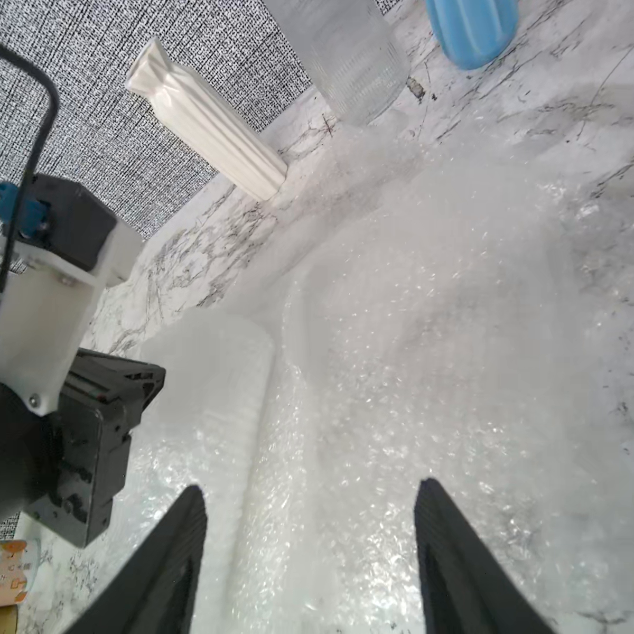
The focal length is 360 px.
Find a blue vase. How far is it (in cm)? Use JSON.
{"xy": [474, 25], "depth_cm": 27.2}
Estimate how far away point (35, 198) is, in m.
0.153
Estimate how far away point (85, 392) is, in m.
0.165
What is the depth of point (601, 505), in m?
0.166
